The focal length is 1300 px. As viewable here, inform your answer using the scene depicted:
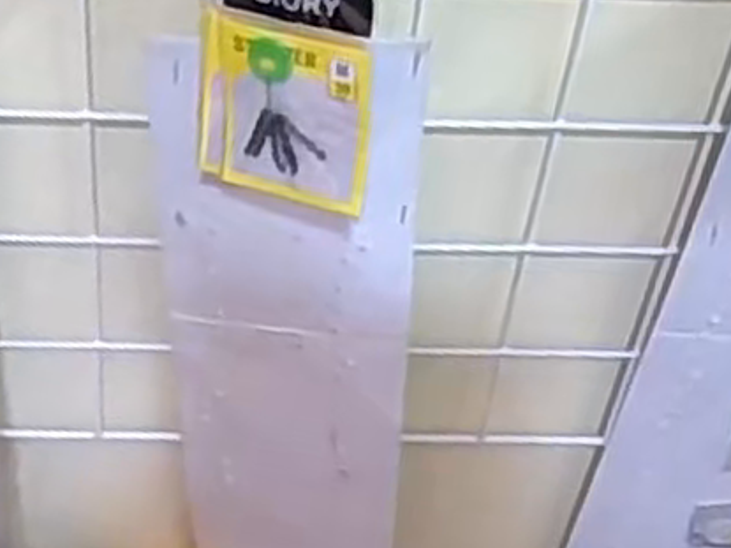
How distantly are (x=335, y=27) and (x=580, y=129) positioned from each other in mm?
140

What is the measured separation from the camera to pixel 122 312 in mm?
540

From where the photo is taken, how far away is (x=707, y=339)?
55.9cm

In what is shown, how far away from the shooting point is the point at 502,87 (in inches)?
19.28

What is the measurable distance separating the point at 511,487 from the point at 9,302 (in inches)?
10.29

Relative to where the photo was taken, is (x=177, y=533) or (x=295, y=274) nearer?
(x=295, y=274)

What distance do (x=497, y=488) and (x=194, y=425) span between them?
15.9 cm

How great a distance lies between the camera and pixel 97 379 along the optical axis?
568 mm

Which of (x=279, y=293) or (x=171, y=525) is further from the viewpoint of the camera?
(x=171, y=525)

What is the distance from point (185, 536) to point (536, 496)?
177 mm

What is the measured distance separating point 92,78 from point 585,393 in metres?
0.27

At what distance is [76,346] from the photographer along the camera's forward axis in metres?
0.56

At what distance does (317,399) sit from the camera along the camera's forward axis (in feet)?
1.83

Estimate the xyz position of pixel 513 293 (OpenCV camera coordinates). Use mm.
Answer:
(61, 8, 550)

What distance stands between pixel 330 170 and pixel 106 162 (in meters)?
0.11

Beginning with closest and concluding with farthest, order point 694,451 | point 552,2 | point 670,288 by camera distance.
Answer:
point 552,2, point 670,288, point 694,451

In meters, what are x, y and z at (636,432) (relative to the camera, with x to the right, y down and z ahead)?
(0.121, 0.071, 0.597)

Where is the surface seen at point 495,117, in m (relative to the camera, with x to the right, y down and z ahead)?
(0.048, -0.058, 0.495)

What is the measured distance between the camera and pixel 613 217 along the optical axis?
0.53m

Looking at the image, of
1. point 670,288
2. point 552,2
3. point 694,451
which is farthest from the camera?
point 694,451

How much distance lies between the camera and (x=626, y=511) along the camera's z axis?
0.63 metres

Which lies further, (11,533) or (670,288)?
(11,533)

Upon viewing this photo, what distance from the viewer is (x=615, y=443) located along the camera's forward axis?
0.60 meters
